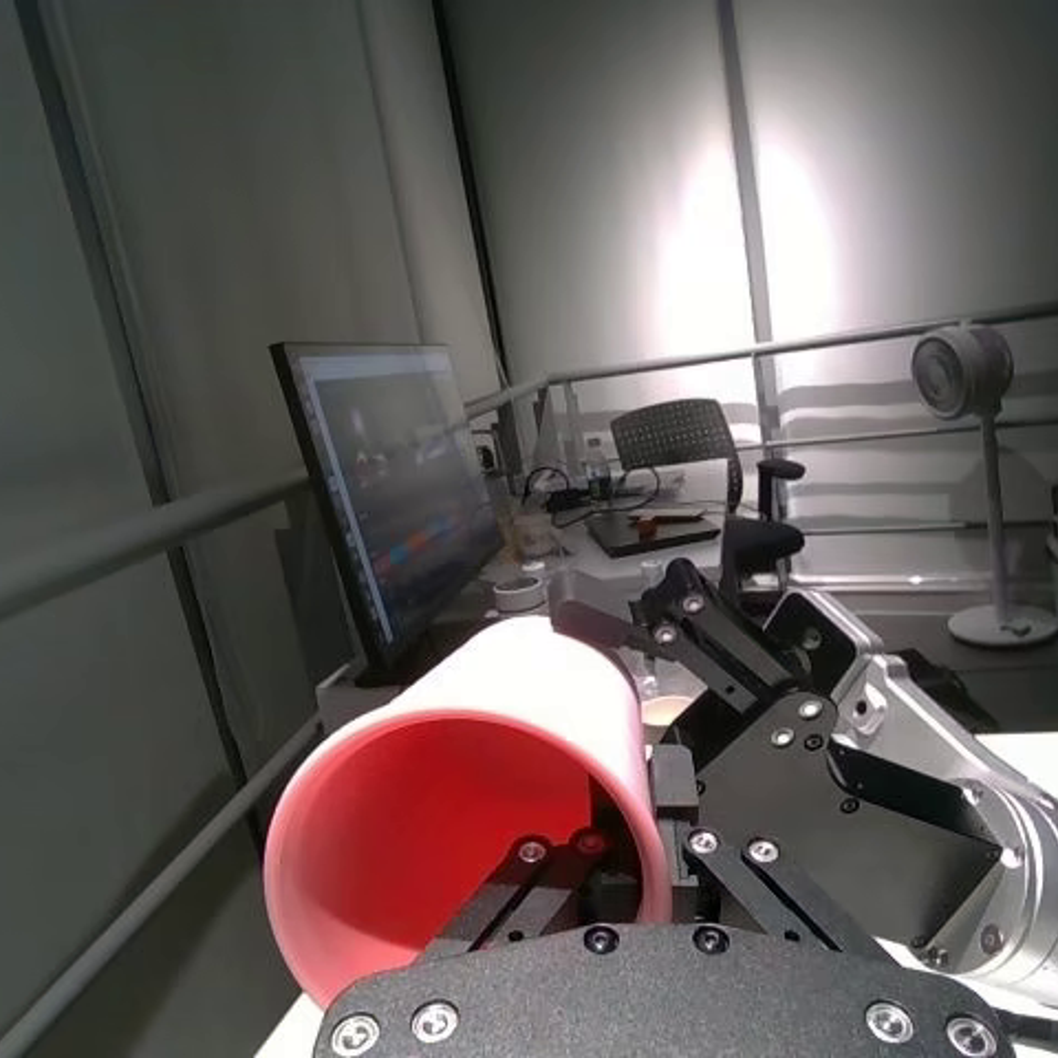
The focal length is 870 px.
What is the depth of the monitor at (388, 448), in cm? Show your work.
Real span ~ 35.6 cm
Opposite edges: (358, 347), (438, 611)
Span in the image = sqrt((438 - 358)**2 + (611 - 347)**2) = 276 px
Depth = focal length * real span / span in the image = 870 * 35.6 / 276 = 112.2 cm
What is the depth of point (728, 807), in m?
0.220
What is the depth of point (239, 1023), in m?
1.260
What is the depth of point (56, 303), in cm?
106.3
